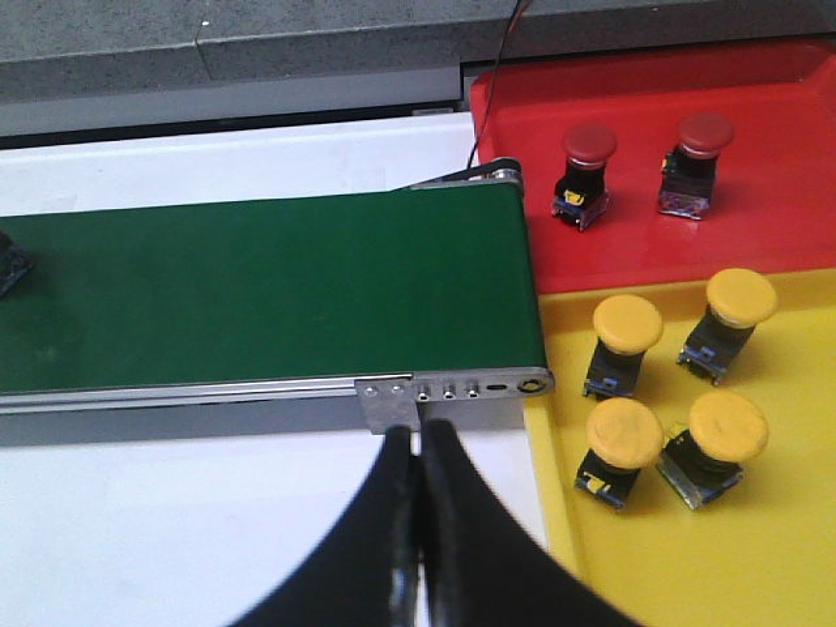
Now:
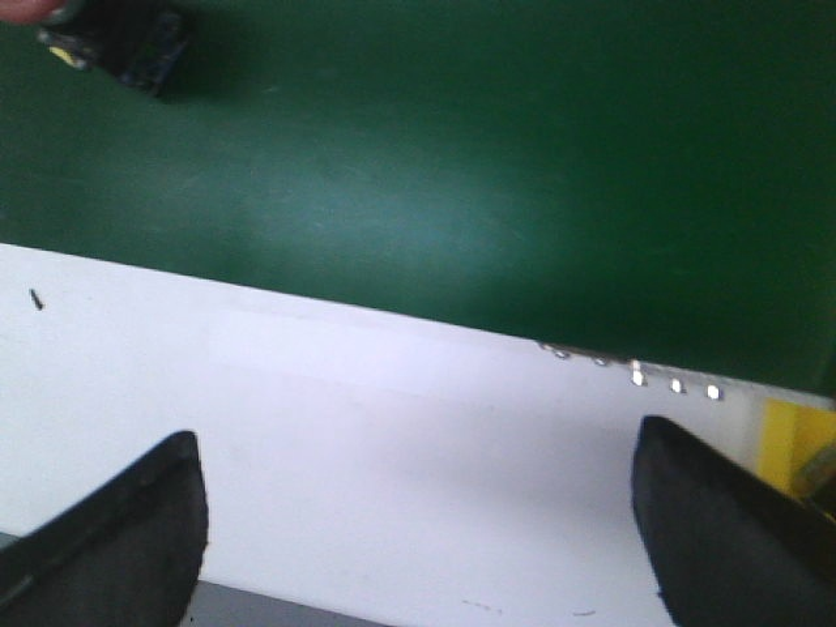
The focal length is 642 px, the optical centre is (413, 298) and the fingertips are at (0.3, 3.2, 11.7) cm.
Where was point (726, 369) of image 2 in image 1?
[471, 364]
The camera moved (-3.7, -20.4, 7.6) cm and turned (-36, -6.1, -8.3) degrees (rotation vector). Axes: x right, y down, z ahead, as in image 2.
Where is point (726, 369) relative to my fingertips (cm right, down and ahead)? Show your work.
Same point in image 1: (471, 364)
Lens distortion: small
With the camera's turn undone = (471, 364) rotated by (36, 6.1, 8.3) degrees = (578, -60)
Parallax in y = -60 - 369 = -429 px
Pixels from centre = -60 - 298 = -358 px
Depth = (focal length · move down - pixels from centre · move ahead) / parallax = (642 · (-20.4) - (-358) · 7.6) / (-429) = (-13096.8 - (-2720.8)) / (-429) = -10376 / (-429) = 24.2 cm
Right of the camera = (x - centre x) · depth / focal length = (726 - 413) · 24.2 / 642 = 11.8 cm
Down from the camera = (y - centre y) · depth / focal length = (369 - 298) · 24.2 / 642 = 2.7 cm
Offset = (right, down, depth) - fingertips = (11.8, 2.7, 24.2) - (0.3, 3.2, 11.7) = (11.5, -0.5, 12.5) cm
Would closing now pinch that exact spot? no
